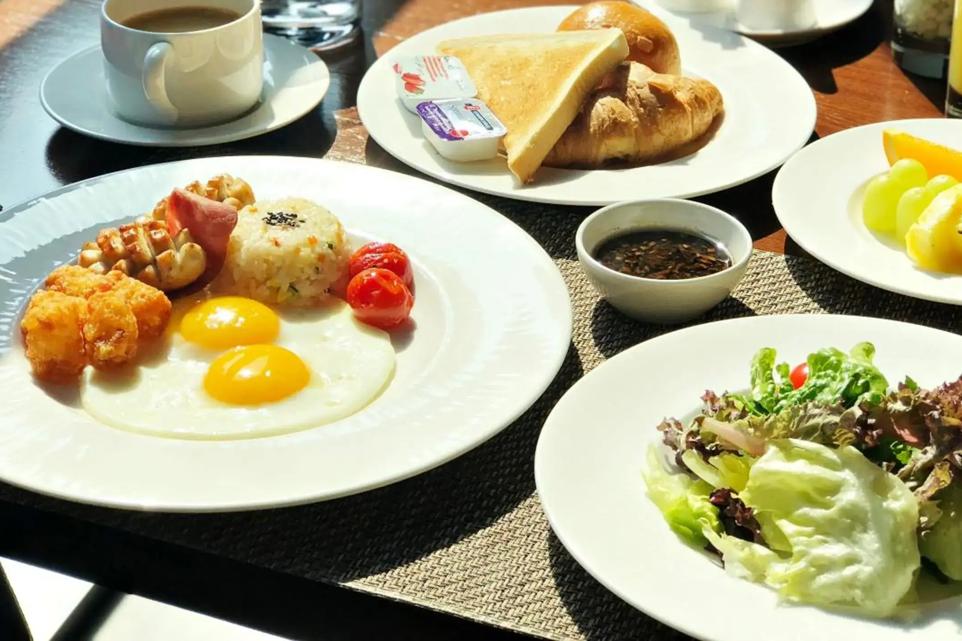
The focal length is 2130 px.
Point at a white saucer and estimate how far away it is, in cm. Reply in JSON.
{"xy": [98, 120], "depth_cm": 108.0}
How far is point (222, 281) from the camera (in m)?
0.96
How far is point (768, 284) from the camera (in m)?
0.97
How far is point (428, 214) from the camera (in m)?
1.00
